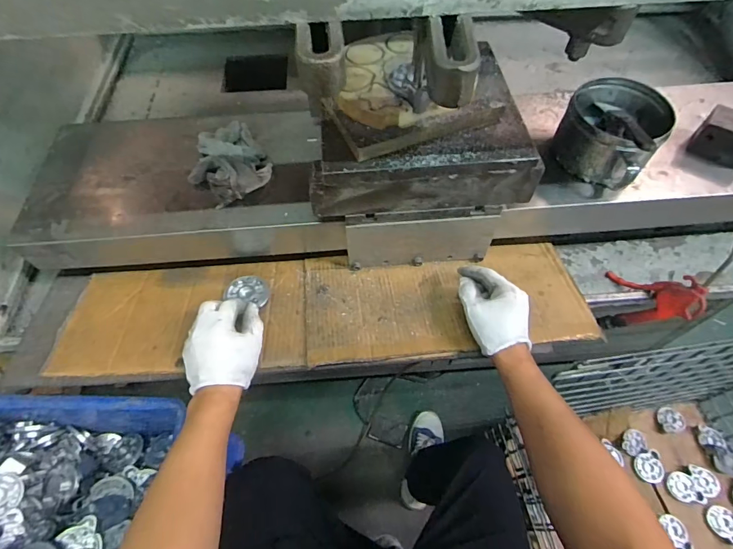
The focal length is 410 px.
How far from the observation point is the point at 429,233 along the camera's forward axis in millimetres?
580

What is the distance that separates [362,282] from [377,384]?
2.544ft

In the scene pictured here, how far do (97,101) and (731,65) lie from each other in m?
1.452

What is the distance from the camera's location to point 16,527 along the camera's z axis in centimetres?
56.6

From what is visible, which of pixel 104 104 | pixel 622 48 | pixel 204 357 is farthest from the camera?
pixel 622 48

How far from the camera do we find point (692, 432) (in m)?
1.145

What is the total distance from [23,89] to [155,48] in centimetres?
40.6

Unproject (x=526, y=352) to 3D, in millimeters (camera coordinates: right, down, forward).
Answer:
(193, 94, 490)

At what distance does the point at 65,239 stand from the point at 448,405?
3.548 feet

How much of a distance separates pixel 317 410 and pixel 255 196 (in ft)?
2.773

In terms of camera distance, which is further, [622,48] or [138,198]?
[622,48]

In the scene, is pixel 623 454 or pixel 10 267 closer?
pixel 10 267

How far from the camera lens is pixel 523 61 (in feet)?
3.242

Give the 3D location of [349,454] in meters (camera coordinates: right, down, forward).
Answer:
(-0.049, 0.532, 1.201)

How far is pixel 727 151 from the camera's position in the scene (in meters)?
0.615

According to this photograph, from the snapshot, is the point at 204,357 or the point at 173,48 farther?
the point at 173,48

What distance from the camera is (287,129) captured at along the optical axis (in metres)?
0.662

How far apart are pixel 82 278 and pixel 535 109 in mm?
790

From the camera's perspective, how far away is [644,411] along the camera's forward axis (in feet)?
3.728

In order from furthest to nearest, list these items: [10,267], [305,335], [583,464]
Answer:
1. [10,267]
2. [305,335]
3. [583,464]

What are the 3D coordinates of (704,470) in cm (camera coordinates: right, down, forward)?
(89.6, 52.0, 107.6)

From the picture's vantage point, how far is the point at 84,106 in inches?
32.55

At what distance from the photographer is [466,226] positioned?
575mm
